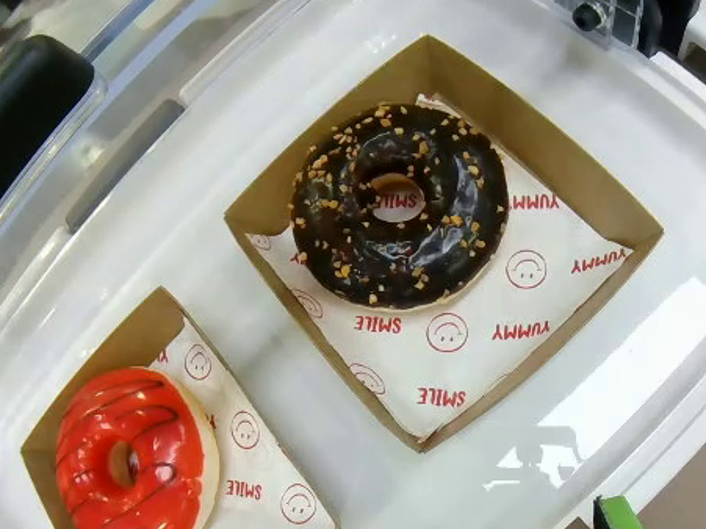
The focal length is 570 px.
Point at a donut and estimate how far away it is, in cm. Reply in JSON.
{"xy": [373, 262], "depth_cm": 22.5}
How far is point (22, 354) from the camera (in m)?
0.300
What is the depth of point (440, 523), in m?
0.234
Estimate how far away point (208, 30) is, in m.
0.267
